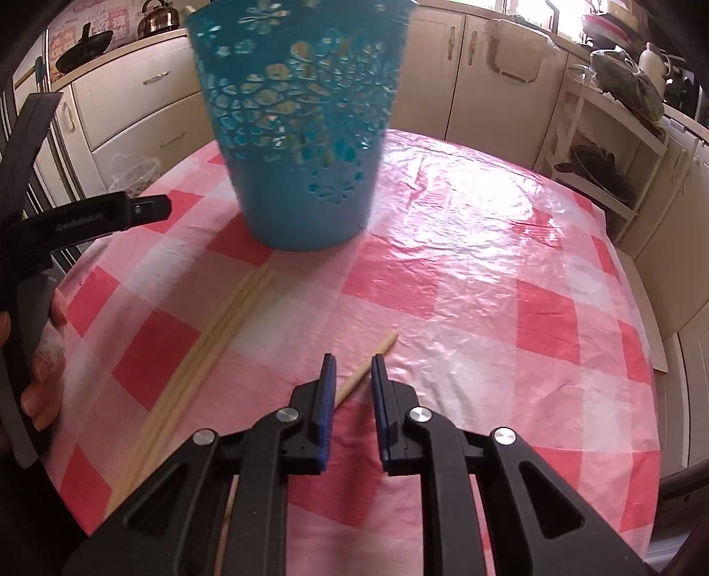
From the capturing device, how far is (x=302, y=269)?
17.1 centimetres

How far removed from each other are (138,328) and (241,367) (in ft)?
0.27

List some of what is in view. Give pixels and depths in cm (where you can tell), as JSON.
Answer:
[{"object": "blue cut-out basket", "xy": [301, 155], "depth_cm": 12.0}, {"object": "white rack", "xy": [611, 145]}, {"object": "pink checked table", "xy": [487, 274], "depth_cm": 17.3}]

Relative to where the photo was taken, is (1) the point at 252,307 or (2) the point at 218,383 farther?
(1) the point at 252,307

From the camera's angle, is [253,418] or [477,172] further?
[477,172]

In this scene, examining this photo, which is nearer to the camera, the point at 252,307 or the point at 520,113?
the point at 252,307

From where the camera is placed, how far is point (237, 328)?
0.467 ft

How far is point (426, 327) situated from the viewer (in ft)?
0.49

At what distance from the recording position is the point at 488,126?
0.77 metres

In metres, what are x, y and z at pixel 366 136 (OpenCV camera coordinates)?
(0.006, -0.085, 0.126)

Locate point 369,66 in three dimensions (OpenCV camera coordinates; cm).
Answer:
(0.7, -10.4, 9.0)

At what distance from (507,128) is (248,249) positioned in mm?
1030

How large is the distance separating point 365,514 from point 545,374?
12.4cm

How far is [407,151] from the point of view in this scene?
0.922 feet

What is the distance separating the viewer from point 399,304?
15.8 centimetres

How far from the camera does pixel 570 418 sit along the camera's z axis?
0.357 ft

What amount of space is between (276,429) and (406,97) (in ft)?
3.69

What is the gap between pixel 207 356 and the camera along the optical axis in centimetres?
13.0
